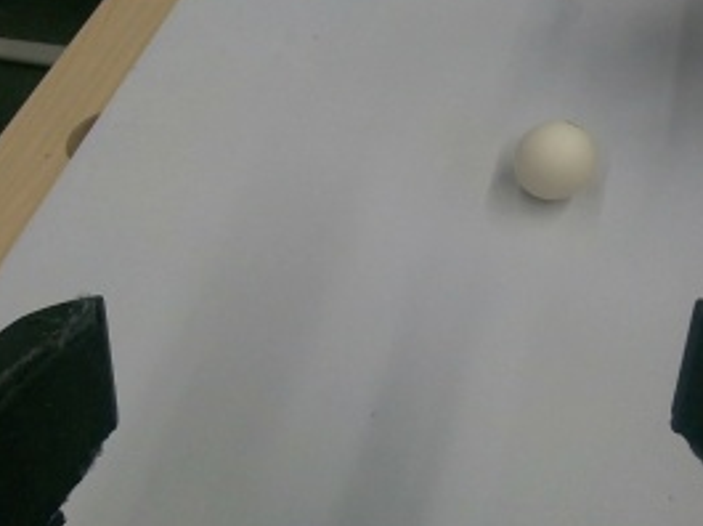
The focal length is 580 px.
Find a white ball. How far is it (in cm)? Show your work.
Position in the image: (555, 158)
Edge pixels: (515, 162), (595, 162)
Size in pixels = 595 − 515 = 80 px
Real size ≈ 3.8 cm
Depth = focal length × real size / size in pixels = 580 × 3.8 / 80 = 27.6 cm
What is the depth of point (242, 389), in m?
0.286
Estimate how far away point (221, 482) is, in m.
0.265
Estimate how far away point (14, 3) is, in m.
1.763
